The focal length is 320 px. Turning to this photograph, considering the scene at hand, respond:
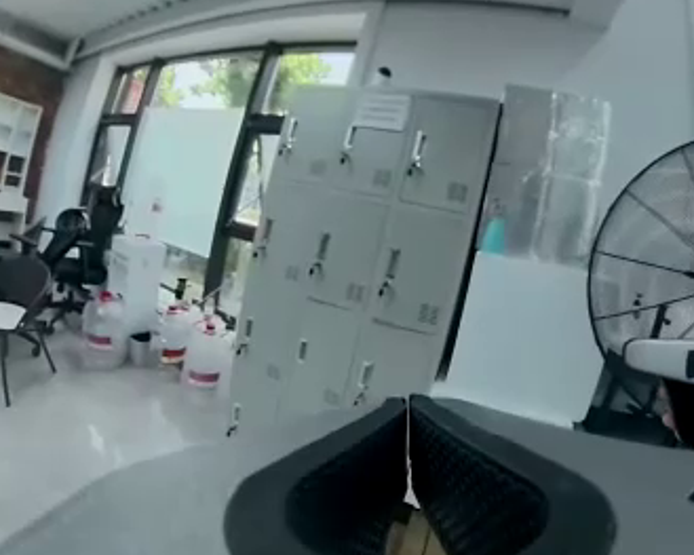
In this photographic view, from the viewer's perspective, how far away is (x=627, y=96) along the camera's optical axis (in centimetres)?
106.3

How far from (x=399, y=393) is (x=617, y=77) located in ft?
6.063

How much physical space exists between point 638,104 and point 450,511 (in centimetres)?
192.4

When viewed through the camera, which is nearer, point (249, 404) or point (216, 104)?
point (249, 404)

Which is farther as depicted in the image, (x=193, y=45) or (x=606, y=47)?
(x=193, y=45)

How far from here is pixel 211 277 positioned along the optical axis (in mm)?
2433

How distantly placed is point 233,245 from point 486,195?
198.0 centimetres

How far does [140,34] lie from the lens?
245.7 centimetres

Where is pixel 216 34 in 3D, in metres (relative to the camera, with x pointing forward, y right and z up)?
(2.209, -1.177, 1.997)

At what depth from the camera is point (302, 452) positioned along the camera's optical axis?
0.257ft

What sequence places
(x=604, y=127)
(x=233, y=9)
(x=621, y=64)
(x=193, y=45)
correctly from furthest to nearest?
(x=193, y=45) → (x=233, y=9) → (x=621, y=64) → (x=604, y=127)

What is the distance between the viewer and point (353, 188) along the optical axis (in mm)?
1206

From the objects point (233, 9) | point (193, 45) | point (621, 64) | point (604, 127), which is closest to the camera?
point (604, 127)

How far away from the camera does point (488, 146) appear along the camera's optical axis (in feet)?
3.248

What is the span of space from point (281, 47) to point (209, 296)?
2.027 meters

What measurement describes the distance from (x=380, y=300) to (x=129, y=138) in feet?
11.159

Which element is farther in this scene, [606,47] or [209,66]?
[209,66]

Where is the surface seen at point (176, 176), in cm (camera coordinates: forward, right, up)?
(273.2, -159.1, 89.2)

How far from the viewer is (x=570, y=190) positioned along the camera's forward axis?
3.102 feet

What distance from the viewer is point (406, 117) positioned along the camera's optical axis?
1.105m

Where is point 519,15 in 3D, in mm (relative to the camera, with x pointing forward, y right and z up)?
(1241, 908, 1430)

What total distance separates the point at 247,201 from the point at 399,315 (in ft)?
5.735

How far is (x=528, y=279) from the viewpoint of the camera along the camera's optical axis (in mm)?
913
